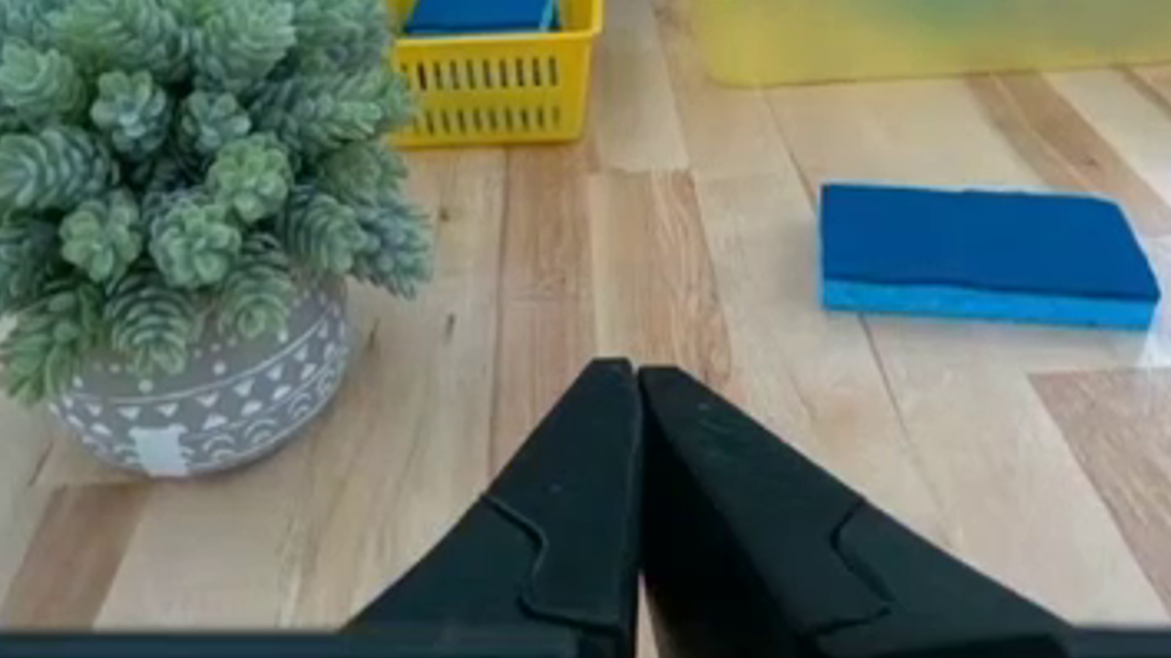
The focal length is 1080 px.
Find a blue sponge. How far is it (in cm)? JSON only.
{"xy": [997, 256], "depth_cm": 35.9}
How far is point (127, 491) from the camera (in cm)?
31.1
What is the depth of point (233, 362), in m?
0.28
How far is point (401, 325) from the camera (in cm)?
37.2
